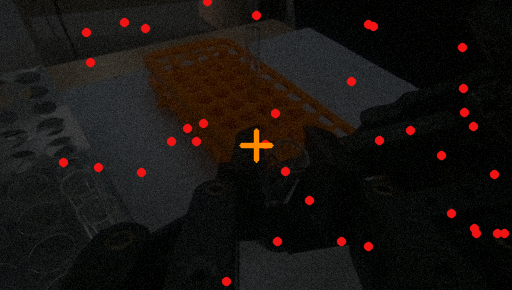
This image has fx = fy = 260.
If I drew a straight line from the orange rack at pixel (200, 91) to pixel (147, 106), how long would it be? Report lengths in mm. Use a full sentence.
In the real scene, the orange rack at pixel (200, 91) and pixel (147, 106) are separated by 86 millimeters, point to point.
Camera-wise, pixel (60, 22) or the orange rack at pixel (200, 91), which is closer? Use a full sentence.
Of pixel (60, 22) and the orange rack at pixel (200, 91), the shallower in depth is the orange rack at pixel (200, 91).
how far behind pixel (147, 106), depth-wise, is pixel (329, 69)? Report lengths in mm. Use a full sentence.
Along the viewing axis, pixel (329, 69) lies beyond pixel (147, 106) by 124 millimeters.
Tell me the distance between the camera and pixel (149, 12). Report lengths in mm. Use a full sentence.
From the viewpoint of this photo, pixel (149, 12) is 2144 millimeters away.
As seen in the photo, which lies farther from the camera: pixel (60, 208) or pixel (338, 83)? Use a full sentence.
Out of pixel (60, 208) and pixel (338, 83), the one further from the camera is pixel (338, 83).
